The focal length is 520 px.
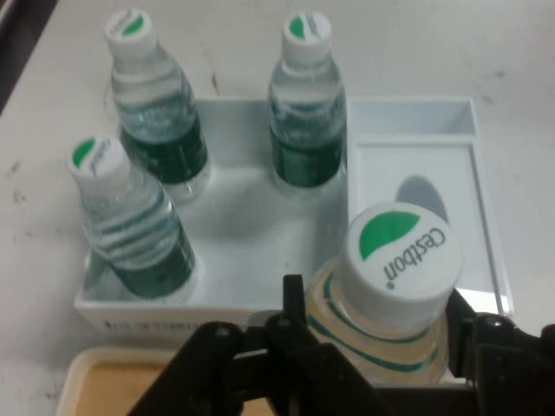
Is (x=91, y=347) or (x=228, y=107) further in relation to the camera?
(x=228, y=107)

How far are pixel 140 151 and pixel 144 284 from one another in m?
0.112

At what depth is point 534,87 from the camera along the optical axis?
555mm

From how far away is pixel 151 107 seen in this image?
15.17 inches

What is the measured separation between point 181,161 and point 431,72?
0.301 metres

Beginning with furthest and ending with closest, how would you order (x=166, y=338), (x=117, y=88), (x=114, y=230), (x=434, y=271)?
(x=166, y=338) > (x=117, y=88) > (x=114, y=230) > (x=434, y=271)

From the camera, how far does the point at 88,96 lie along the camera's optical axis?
0.569 meters

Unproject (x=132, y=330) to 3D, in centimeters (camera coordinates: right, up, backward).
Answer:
(-11.2, -9.5, -40.4)

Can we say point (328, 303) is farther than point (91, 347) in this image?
No

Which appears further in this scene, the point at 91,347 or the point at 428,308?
the point at 91,347

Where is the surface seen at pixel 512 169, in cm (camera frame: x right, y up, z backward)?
(22.3, 3.6, -50.4)

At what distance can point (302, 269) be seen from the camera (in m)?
0.454

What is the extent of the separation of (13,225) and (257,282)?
235mm

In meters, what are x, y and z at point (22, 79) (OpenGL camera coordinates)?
(-0.282, 0.142, -0.585)

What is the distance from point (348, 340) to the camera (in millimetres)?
156

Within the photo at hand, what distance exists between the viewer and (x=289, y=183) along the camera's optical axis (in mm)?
458

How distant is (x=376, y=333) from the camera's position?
15.0cm

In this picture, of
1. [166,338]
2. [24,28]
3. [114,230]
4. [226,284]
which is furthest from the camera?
[24,28]

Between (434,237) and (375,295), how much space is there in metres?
0.024

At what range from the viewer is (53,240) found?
480 mm

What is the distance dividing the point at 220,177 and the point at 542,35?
0.400 metres

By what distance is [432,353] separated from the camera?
0.507ft

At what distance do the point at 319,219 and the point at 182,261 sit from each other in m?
0.143
